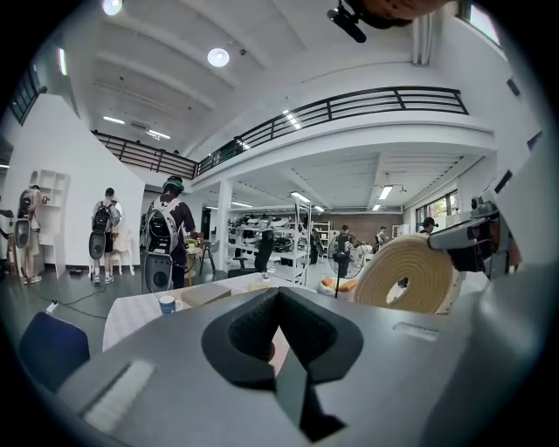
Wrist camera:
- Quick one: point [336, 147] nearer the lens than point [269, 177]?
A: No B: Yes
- B
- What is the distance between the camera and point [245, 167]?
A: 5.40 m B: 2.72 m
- B
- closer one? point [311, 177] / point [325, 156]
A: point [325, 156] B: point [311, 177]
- A
